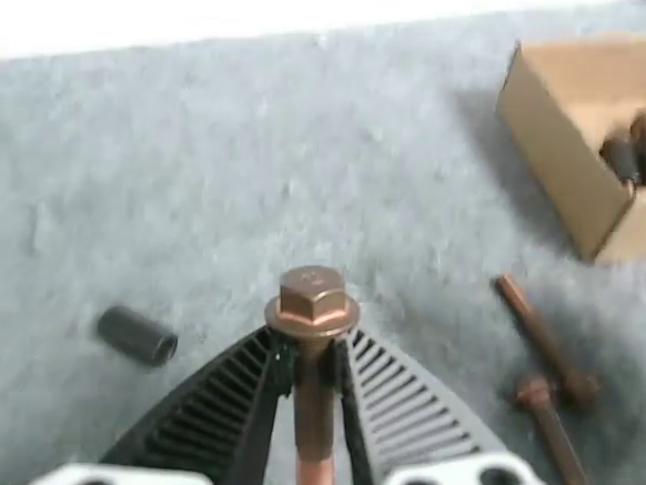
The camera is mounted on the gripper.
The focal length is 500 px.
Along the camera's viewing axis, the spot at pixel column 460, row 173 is 0.32 metres out.
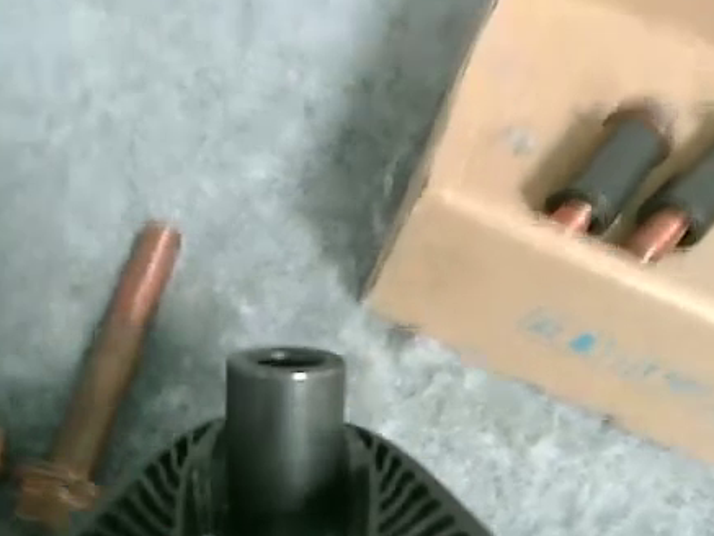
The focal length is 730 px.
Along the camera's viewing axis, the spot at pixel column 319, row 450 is 0.11 metres out.
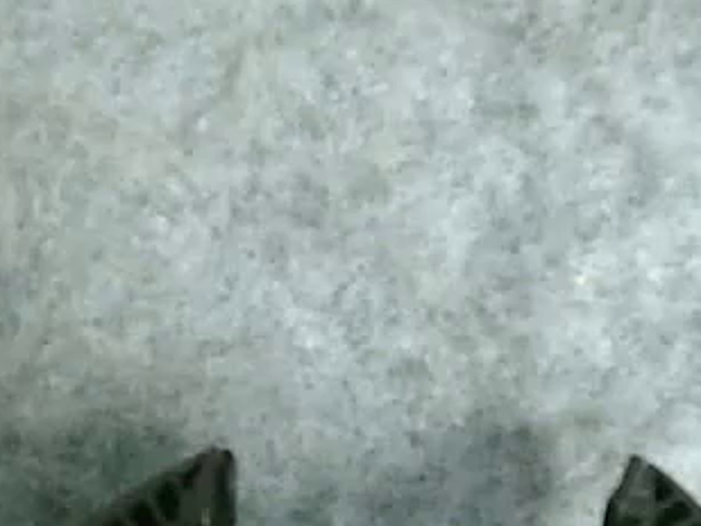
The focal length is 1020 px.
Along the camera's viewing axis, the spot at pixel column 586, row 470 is 0.13 metres out.
